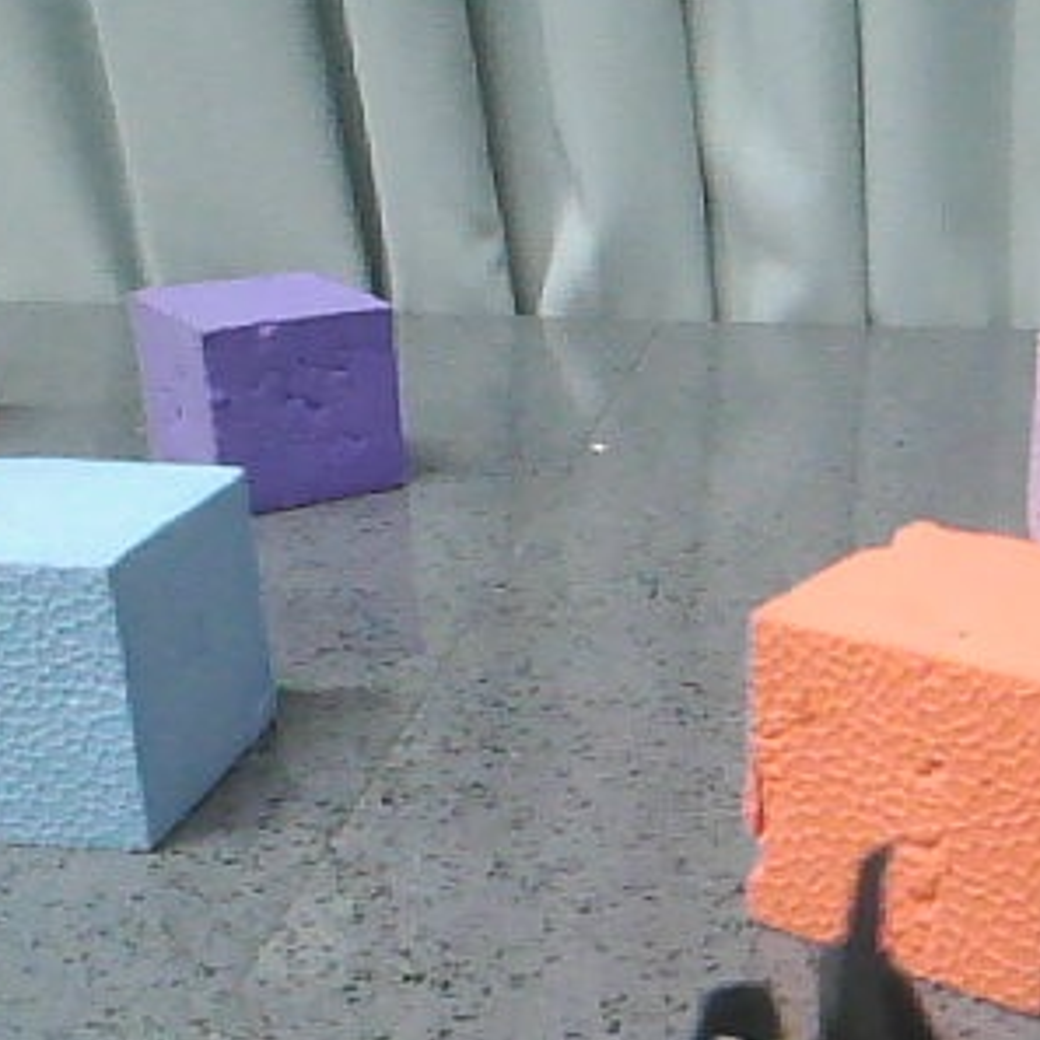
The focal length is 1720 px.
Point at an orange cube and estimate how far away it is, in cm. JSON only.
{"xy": [975, 698], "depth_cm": 27.3}
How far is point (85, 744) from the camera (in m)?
0.329
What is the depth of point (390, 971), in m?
0.300
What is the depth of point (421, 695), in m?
0.404
